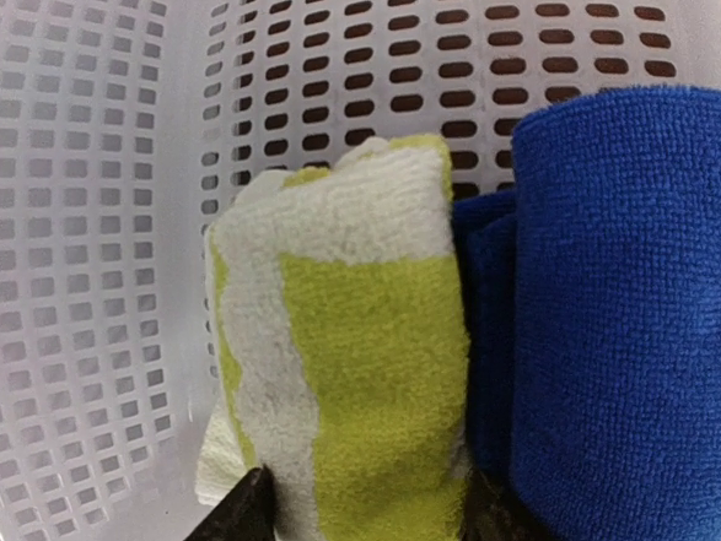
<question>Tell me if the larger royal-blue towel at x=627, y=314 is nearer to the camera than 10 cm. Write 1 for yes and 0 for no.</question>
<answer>1</answer>
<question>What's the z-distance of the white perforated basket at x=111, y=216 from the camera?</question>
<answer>13.6 cm.</answer>
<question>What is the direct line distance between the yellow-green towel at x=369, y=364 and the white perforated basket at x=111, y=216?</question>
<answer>11.8 cm.</answer>
